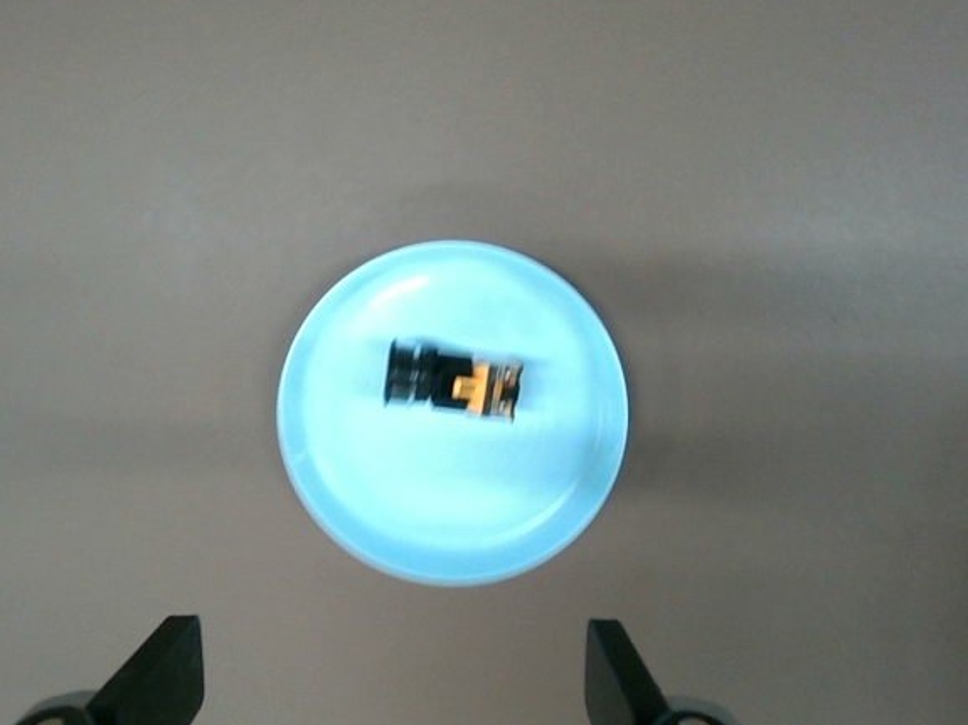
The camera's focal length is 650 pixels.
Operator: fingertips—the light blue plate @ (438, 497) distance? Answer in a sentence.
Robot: Distance from the claw tips to the light blue plate @ (438, 497) is estimated at 0.20 metres.
